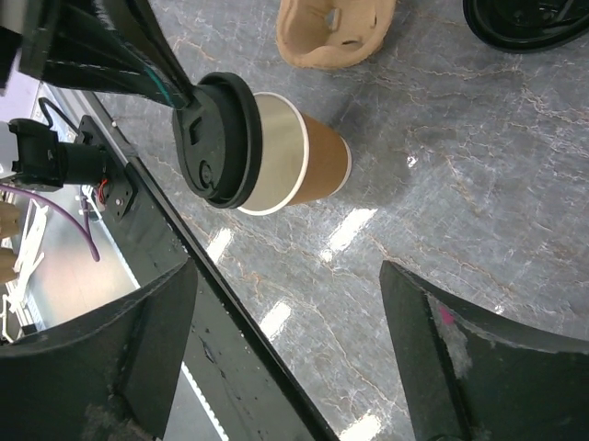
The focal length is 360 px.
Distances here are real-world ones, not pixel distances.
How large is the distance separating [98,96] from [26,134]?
0.558 ft

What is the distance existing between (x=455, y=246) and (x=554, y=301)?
2.79 inches

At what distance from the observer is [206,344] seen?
0.45 m

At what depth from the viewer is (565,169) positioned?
230 mm

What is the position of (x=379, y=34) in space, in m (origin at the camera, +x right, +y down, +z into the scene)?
(0.062, -0.133, 0.254)

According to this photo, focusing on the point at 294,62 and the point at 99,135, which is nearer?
the point at 294,62

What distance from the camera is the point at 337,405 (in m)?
0.34

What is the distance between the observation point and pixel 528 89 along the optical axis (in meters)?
0.24

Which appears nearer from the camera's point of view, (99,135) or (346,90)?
(346,90)

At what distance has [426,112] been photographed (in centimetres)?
28.0

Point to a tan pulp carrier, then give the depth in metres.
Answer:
(335, 32), 0.321 metres

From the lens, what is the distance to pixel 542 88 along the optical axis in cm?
23.5

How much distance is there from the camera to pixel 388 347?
0.31 meters

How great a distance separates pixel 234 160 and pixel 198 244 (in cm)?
26.2

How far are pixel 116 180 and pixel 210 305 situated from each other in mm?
256

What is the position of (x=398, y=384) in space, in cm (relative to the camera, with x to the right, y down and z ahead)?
(8.9, 13.9, 30.4)

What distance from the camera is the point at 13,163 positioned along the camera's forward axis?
0.43 m

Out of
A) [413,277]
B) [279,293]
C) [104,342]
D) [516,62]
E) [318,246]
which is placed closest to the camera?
[104,342]
